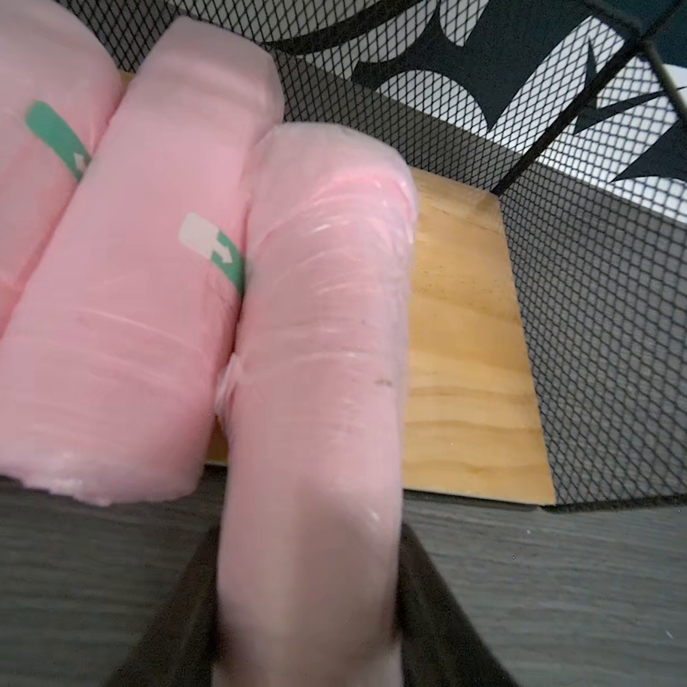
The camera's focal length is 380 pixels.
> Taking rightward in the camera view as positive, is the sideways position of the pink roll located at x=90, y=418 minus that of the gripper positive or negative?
negative
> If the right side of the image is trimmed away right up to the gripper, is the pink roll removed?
no
